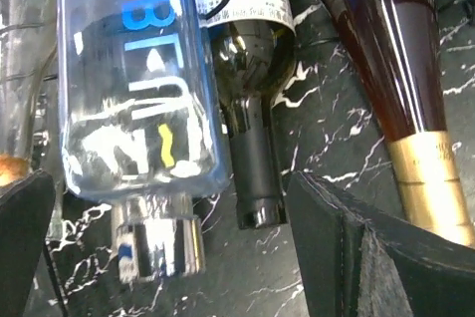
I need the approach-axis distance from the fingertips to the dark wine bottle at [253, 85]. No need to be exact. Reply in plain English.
For the fingertips to be even with the dark wine bottle at [253, 85], the arm must advance 10 cm.

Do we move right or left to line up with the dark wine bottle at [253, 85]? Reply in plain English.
The dark wine bottle at [253, 85] lies to the gripper's right.

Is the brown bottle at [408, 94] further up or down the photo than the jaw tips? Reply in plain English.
The brown bottle at [408, 94] is further up in the photo.

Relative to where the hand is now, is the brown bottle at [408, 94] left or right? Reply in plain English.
The side of the gripper that the brown bottle at [408, 94] is on is the right.

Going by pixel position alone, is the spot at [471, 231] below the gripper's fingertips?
Yes.

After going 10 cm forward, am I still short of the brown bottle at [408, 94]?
No

